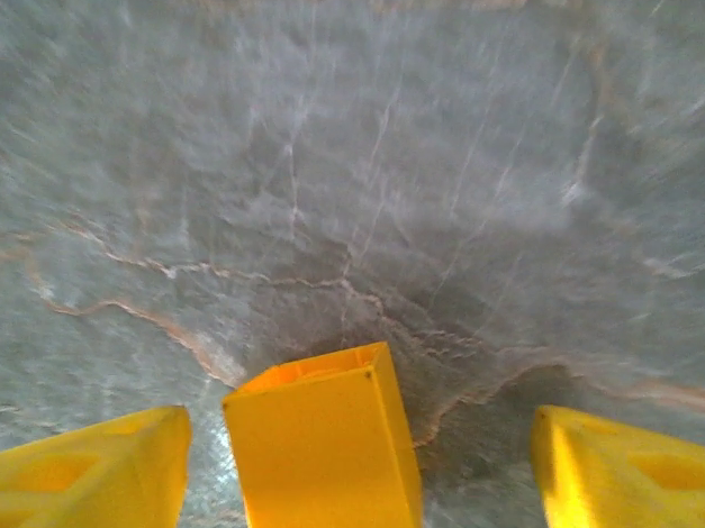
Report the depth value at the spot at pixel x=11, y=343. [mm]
131 mm, roughly.

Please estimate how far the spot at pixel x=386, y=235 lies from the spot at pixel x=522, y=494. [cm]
Around 7.3 cm, point to point.

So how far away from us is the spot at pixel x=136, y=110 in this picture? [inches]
Depth: 5.0 in.

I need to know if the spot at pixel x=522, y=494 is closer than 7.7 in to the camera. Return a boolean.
true

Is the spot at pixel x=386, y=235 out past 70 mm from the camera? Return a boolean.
true

